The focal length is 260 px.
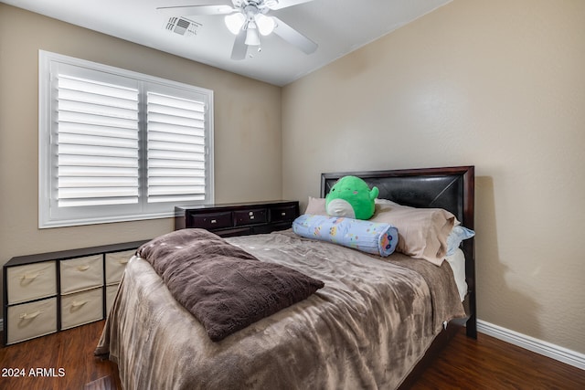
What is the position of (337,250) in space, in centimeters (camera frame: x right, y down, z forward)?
(33, 41, 189)

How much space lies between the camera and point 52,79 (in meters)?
2.30

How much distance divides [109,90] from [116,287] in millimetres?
1916

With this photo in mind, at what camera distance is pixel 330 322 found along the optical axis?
39.6 inches

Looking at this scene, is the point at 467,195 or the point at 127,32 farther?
the point at 127,32

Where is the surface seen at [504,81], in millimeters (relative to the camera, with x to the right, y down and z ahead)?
(1573, -842, 1905)

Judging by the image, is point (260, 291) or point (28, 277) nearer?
point (260, 291)

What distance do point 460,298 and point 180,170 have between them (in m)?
2.96

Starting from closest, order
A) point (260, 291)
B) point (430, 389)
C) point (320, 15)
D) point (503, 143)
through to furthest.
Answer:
point (260, 291), point (430, 389), point (503, 143), point (320, 15)

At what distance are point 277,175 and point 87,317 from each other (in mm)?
2717

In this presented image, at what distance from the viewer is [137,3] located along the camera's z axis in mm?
2127

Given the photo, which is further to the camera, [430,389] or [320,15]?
[320,15]

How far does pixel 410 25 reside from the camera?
241cm

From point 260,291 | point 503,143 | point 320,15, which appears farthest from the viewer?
point 320,15

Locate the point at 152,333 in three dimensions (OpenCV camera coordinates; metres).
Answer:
(-0.56, 0.56, 1.03)

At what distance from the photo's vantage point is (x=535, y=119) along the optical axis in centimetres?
177

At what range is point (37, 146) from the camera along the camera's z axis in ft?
7.37

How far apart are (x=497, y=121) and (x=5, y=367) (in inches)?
152

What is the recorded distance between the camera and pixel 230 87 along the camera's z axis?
3.45m

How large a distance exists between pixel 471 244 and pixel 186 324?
2063mm

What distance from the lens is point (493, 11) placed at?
195cm

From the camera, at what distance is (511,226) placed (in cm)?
190

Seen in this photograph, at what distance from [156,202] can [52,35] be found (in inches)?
68.8
